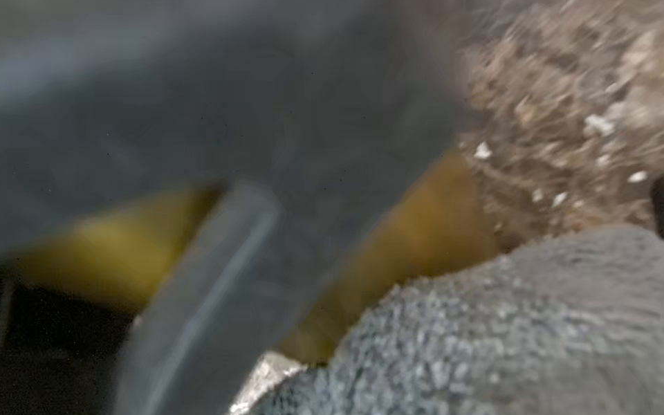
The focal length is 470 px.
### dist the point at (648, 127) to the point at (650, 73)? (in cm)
1.6 centimeters.

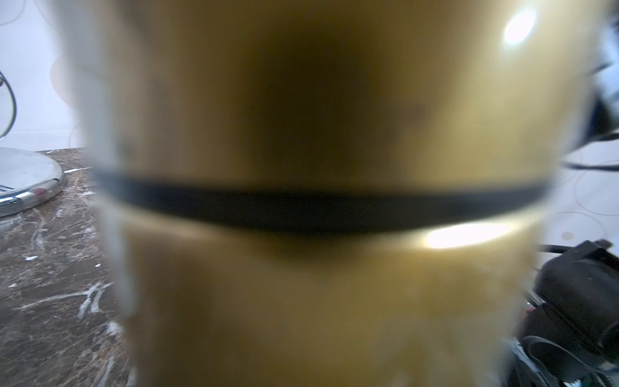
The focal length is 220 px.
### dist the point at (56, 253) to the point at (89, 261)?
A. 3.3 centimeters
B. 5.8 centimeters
A. 3.3 centimeters

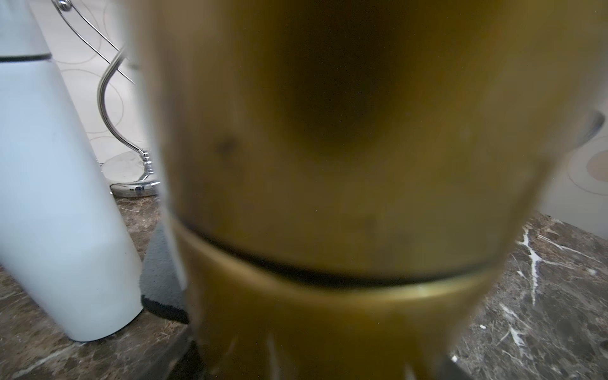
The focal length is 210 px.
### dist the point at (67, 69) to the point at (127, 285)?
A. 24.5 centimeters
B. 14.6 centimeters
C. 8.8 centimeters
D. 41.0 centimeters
D. 41.0 centimeters

